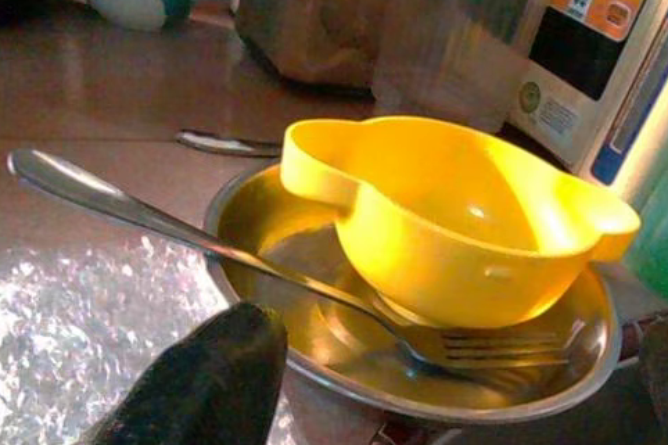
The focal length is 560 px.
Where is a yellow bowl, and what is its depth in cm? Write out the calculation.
Position in the image: (449, 265)
Opposite edges: (284, 145), (570, 283)
Size in pixels = √((570 - 284)² + (283 - 145)²) = 318 px
True size ≈ 11.5 cm
Depth = focal length × true size / size in pixels = 560 × 11.5 / 318 = 20.3 cm
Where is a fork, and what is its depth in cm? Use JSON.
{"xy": [449, 348], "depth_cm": 21.6}
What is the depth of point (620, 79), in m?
0.309
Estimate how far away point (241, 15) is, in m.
0.407
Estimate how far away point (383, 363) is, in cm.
21.0
